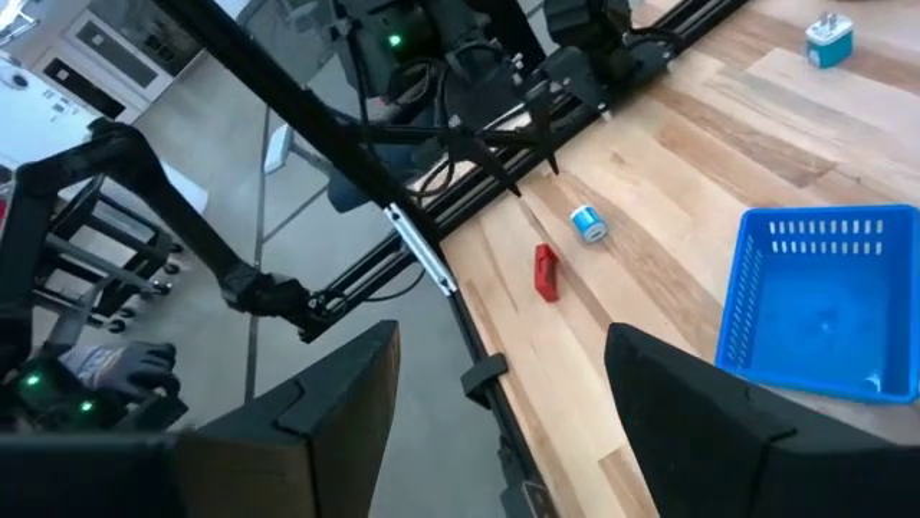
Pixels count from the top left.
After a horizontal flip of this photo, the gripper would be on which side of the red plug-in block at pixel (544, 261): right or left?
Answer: right
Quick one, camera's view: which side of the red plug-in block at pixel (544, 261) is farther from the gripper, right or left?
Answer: right
